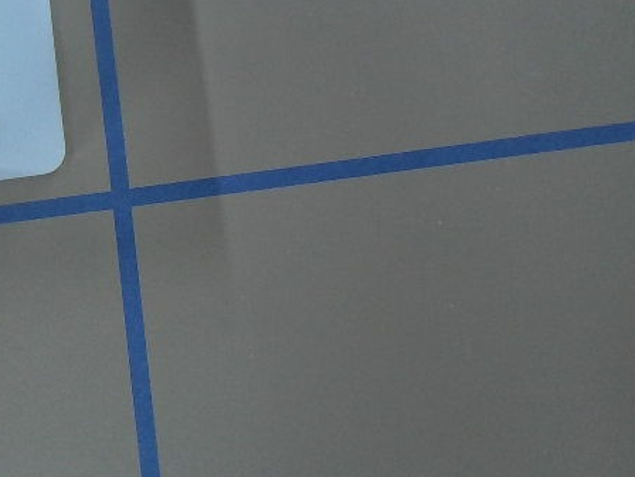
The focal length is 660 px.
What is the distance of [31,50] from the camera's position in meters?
0.315

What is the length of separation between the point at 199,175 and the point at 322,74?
0.087m

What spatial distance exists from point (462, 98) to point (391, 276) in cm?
10.3

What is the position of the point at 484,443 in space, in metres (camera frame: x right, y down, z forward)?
(0.086, 0.106, 0.351)

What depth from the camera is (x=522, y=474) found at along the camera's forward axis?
0.351m

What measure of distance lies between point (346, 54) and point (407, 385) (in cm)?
18.0

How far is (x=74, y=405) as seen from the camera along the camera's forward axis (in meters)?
0.355

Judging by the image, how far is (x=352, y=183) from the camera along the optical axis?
35.4 cm

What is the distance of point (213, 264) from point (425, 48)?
0.164 meters

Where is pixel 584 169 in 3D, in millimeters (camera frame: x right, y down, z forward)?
(142, -37, 352)

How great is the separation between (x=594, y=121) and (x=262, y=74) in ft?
0.589

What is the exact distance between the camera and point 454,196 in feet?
1.157

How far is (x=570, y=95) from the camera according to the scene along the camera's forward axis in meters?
0.352

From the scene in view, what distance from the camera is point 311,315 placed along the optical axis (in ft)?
1.159

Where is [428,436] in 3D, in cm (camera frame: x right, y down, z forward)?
(5.8, 10.3, 35.2)

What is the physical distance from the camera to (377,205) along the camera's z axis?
0.353 meters

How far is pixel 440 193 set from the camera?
353mm

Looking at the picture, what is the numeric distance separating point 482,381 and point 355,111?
0.157 meters
